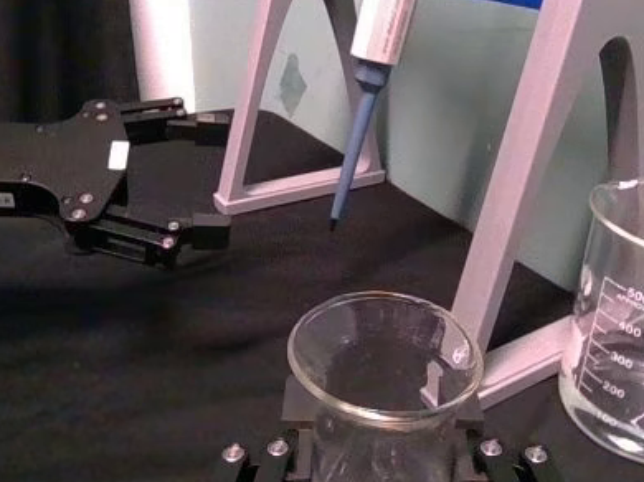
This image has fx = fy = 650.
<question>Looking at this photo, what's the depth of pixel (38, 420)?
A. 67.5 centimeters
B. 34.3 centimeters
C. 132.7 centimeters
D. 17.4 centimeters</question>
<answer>B. 34.3 centimeters</answer>
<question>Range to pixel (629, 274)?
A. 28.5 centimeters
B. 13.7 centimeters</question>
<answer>A. 28.5 centimeters</answer>
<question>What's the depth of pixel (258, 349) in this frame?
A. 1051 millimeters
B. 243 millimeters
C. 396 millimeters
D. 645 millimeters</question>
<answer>C. 396 millimeters</answer>
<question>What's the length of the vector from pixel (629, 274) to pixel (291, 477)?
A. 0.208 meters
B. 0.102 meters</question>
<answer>A. 0.208 meters</answer>
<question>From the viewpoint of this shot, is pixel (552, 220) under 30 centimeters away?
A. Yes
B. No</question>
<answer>B. No</answer>
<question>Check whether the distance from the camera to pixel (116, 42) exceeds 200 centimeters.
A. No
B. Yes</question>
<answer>A. No</answer>
